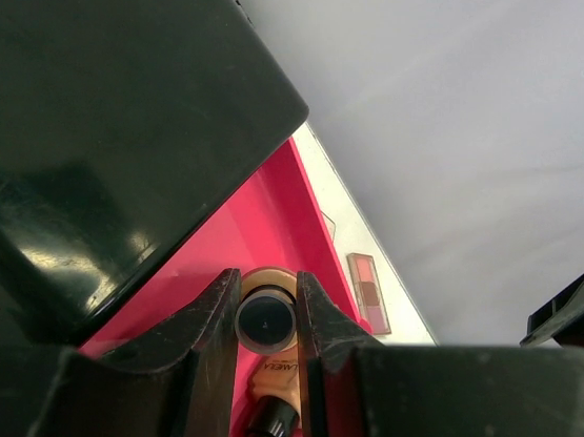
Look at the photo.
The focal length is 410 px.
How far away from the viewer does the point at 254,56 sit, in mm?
It's roughly 191 mm from the lens.
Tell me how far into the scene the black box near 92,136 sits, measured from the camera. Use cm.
Roughly 11 cm.
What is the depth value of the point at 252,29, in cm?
20 cm or so.
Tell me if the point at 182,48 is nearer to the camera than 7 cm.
no
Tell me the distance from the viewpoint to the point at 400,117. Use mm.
Around 583 mm.
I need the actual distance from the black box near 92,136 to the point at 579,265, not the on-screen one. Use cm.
I get 63 cm.
